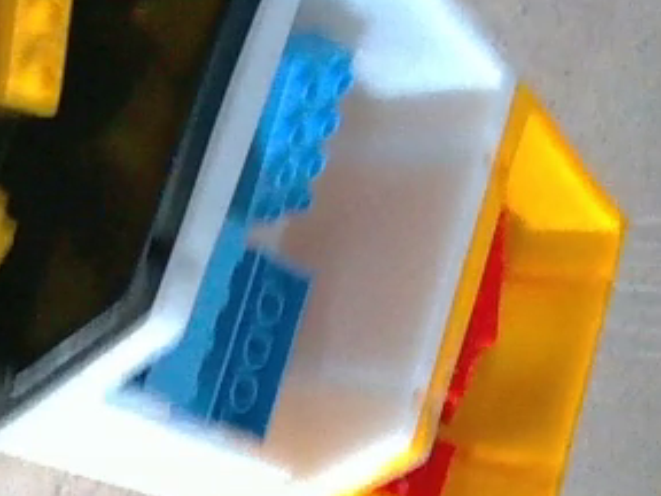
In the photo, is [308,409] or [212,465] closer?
[212,465]

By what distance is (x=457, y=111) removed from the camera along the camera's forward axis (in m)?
0.331

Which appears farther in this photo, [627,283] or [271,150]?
[627,283]

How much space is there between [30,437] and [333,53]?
155 mm

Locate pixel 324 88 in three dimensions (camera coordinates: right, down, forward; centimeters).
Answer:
(-0.3, -5.2, 30.1)

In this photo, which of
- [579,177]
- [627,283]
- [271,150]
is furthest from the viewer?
[627,283]

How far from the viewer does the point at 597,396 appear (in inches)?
23.61

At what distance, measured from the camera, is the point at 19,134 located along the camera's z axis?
10.10 inches

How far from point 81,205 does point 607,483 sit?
50.3 centimetres

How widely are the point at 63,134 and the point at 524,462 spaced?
0.818ft

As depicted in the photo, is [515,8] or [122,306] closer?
[122,306]

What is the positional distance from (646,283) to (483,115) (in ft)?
1.220

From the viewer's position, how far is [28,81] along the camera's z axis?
0.728ft

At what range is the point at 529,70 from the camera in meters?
0.500

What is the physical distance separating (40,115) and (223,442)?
0.114m

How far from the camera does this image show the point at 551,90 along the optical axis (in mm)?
522

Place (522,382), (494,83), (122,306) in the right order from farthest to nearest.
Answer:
(522,382) > (494,83) > (122,306)

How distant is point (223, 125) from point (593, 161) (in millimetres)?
394

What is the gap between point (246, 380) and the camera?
0.311 meters

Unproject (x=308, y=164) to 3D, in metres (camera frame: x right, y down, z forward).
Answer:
(-0.008, -0.028, 0.313)

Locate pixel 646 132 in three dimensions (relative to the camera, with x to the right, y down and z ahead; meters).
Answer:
(0.210, -0.076, 0.629)

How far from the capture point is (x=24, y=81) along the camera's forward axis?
221 millimetres

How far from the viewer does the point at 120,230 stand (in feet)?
0.701
